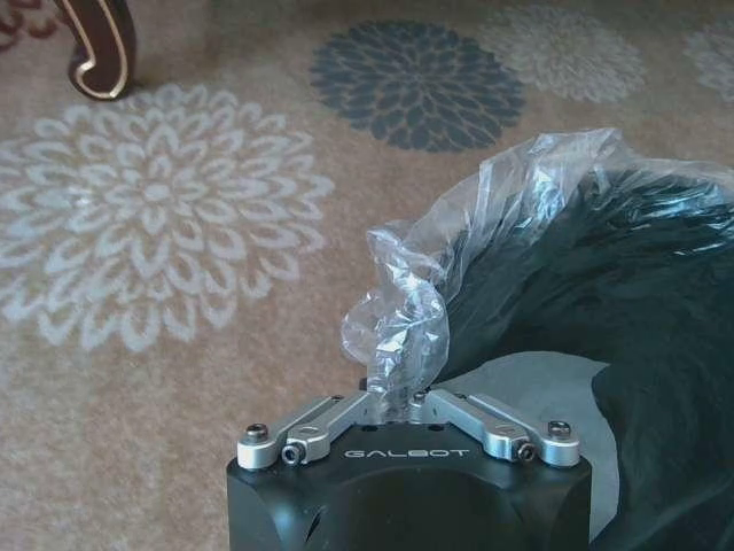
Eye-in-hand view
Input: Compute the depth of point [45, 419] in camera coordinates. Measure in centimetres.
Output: 42.4 cm
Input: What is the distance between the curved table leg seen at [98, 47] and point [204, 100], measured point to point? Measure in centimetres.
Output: 14.7 cm
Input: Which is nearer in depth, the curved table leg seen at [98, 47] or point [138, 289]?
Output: point [138, 289]
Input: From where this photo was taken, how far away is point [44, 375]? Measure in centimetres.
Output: 44.5 cm
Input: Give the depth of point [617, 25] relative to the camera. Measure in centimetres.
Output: 97.3 cm
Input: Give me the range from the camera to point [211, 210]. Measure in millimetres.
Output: 579 mm
